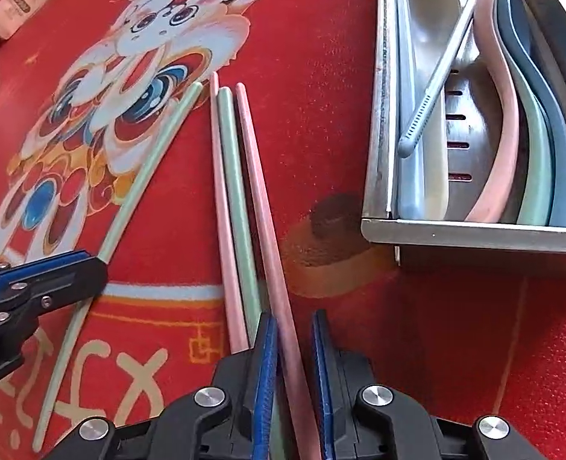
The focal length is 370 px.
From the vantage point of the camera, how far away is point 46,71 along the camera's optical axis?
33.8 cm

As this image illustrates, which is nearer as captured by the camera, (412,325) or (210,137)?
(412,325)

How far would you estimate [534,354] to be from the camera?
100mm

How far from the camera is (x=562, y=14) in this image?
11.1cm

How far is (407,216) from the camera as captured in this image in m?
0.104

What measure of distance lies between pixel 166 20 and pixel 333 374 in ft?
1.029

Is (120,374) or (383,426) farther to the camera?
(120,374)

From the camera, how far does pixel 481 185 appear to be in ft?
0.428

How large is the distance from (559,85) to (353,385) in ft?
0.508

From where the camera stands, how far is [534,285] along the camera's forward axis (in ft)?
0.359

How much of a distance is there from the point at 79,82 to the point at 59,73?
2.74 inches

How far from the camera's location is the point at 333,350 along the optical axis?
98 mm

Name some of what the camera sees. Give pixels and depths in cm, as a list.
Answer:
- tray (515, 238): 8.1 cm
- chopsticks (259, 197): 15.7 cm

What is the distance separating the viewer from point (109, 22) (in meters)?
0.330

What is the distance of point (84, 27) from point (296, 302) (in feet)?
1.413

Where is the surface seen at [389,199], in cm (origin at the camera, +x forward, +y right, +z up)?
(9.7, 2.8, 0.8)

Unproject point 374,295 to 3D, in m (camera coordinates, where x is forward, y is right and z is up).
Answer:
(0.128, 0.032, -0.023)
